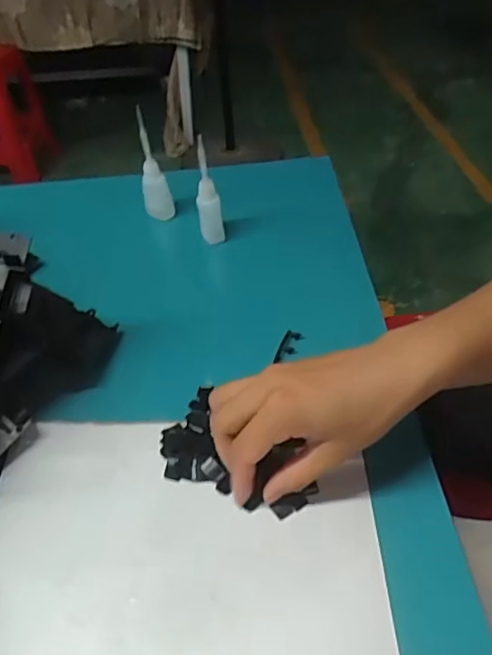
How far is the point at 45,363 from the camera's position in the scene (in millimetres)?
431

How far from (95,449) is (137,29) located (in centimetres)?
231.7

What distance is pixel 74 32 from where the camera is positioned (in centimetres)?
229.7

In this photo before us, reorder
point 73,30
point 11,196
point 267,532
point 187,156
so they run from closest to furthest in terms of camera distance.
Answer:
point 267,532 → point 11,196 → point 73,30 → point 187,156

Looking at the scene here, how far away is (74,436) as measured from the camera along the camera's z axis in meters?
0.423

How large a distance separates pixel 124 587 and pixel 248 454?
112mm

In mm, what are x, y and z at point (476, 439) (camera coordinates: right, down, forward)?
(249, 121, 630)

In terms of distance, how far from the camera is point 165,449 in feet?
1.330

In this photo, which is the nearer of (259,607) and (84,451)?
(259,607)

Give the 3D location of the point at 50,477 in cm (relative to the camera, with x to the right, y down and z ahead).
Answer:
(-14.0, 10.8, 40.3)

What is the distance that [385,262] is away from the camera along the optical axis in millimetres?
1964

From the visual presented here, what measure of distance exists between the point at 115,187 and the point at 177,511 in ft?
1.556

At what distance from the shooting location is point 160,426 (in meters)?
0.421

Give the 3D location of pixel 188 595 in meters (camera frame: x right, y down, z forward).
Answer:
(-0.034, 0.159, 0.335)

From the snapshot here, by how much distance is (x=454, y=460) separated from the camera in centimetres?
62.9

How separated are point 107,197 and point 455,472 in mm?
521

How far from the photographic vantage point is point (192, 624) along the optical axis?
0.322 m

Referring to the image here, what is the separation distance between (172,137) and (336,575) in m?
2.579

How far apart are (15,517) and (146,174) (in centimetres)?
38.3

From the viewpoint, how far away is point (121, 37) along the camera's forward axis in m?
2.368

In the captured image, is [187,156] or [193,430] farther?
[187,156]

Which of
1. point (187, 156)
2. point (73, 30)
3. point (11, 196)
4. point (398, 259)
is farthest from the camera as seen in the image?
point (187, 156)

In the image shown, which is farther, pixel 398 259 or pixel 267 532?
pixel 398 259
